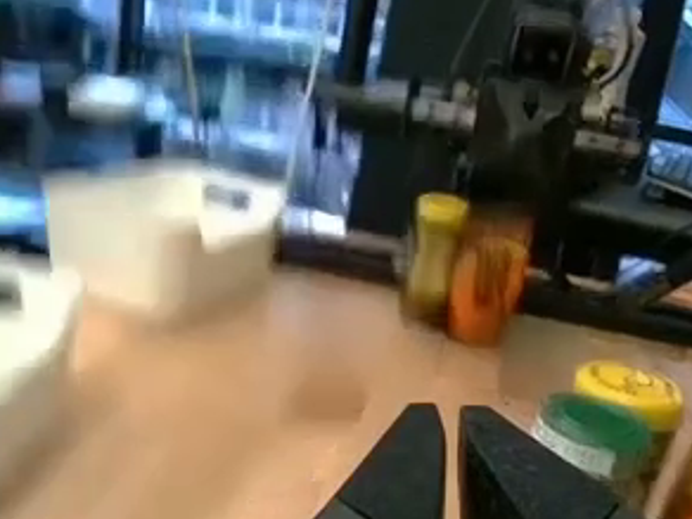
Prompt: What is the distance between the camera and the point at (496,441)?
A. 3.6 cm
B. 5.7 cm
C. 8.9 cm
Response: C.

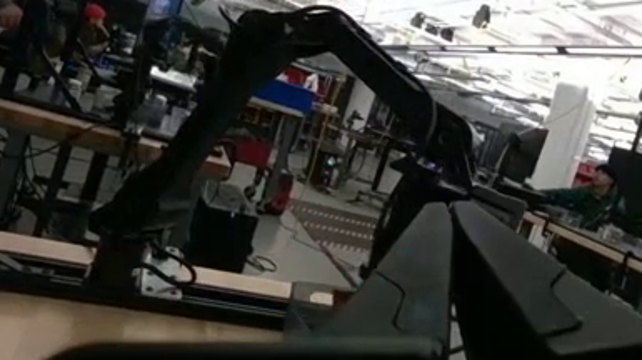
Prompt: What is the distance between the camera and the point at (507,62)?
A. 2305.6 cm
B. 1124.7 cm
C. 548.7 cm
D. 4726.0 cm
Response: C.

